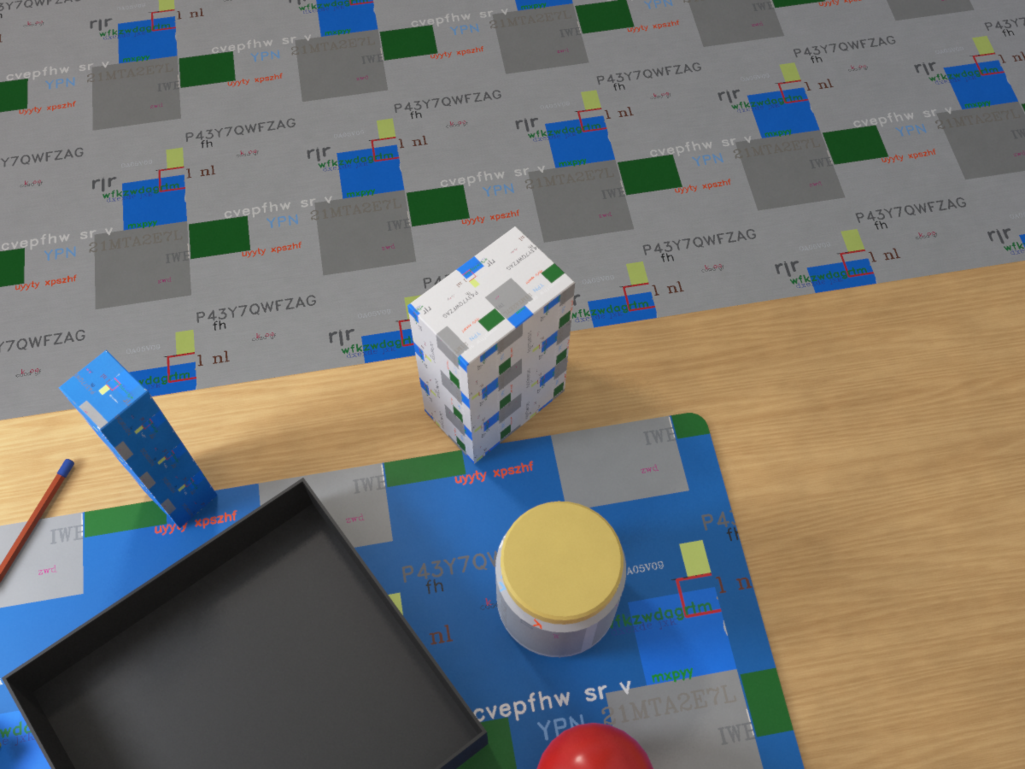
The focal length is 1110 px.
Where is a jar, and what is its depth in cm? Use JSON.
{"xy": [559, 578], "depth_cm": 72.9}
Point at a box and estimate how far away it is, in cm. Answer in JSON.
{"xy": [493, 343], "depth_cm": 72.8}
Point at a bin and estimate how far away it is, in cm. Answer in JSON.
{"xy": [249, 664], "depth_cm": 79.9}
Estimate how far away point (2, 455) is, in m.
0.88
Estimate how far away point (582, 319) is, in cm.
183.6
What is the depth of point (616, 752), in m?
0.71
